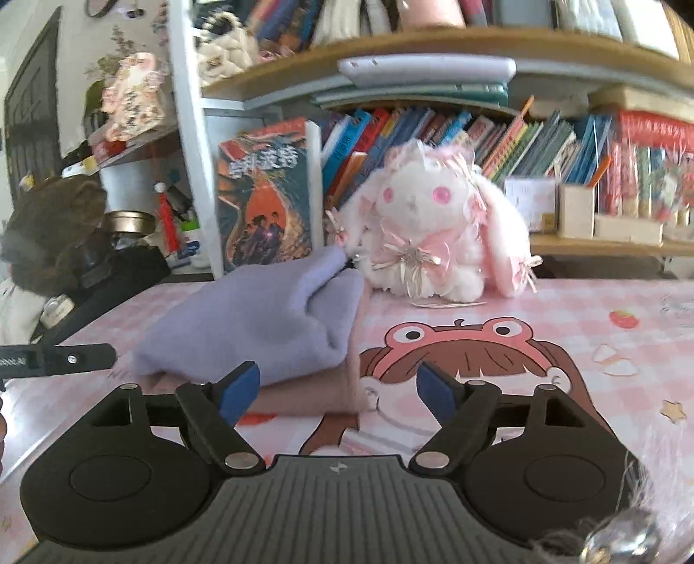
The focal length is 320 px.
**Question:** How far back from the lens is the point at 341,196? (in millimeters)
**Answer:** The camera is 470 millimeters from the point at 341,196.

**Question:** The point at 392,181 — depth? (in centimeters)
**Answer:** Close to 33.5 centimeters.

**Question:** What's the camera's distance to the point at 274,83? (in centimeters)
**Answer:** Depth: 44.9 centimeters.

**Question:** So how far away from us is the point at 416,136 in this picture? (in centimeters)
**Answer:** I'd estimate 42.1 centimeters.

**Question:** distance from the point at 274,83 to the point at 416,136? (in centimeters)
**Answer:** It's about 24.8 centimeters.

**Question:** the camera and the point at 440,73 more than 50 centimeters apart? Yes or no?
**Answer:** No.

